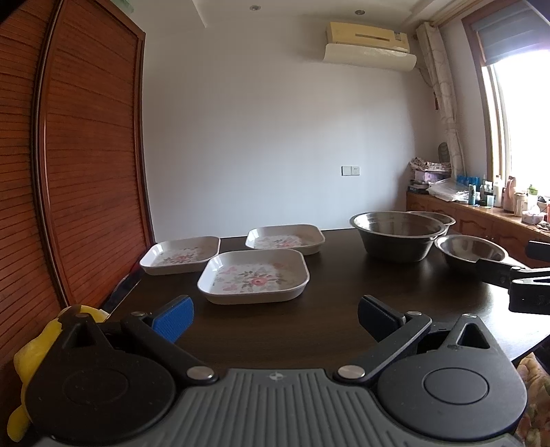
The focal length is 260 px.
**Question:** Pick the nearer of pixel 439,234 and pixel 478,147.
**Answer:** pixel 439,234

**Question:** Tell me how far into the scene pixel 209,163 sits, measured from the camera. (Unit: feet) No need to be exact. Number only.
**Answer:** 7

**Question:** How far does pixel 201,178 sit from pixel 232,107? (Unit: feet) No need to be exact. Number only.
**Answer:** 2

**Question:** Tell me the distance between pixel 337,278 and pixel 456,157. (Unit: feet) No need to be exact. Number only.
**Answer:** 7

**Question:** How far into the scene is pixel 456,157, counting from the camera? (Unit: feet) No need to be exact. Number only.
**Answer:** 5

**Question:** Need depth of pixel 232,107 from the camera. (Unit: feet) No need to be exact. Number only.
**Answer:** 6

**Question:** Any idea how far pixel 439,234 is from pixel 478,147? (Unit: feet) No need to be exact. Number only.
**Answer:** 6

